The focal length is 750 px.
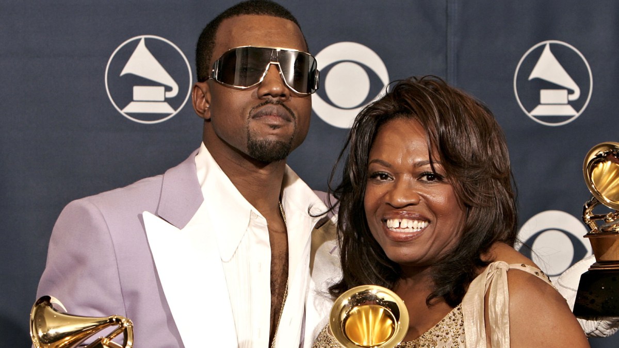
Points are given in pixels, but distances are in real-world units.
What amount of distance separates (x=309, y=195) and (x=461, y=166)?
2.74 ft

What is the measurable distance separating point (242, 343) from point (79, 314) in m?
0.51

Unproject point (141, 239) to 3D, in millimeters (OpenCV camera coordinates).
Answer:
(-528, 206, 2365)

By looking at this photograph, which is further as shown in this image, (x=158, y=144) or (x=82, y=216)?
(x=158, y=144)

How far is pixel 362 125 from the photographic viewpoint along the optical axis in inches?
91.6

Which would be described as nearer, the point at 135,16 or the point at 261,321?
the point at 261,321

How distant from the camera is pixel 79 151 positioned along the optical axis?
10.1 feet

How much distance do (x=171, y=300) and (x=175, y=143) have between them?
3.31ft

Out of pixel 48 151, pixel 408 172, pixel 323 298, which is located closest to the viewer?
pixel 408 172

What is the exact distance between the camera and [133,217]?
7.84ft

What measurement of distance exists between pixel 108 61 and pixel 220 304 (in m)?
1.26

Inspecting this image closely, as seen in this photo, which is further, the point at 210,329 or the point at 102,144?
the point at 102,144

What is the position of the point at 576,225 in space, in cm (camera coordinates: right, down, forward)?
(117, 23, 331)

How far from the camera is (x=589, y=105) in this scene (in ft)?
10.9

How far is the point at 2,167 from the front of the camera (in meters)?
3.02

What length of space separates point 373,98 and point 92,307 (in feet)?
5.05

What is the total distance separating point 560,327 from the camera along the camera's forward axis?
6.01 feet

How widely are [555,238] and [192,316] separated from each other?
175 cm

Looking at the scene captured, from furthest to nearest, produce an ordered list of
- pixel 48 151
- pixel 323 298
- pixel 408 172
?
pixel 48 151 → pixel 323 298 → pixel 408 172

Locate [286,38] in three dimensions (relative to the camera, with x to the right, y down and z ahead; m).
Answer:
(-0.08, -0.47, 2.63)

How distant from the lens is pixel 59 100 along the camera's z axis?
10.0ft

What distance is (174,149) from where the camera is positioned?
315 centimetres

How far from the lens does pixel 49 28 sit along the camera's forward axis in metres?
3.05
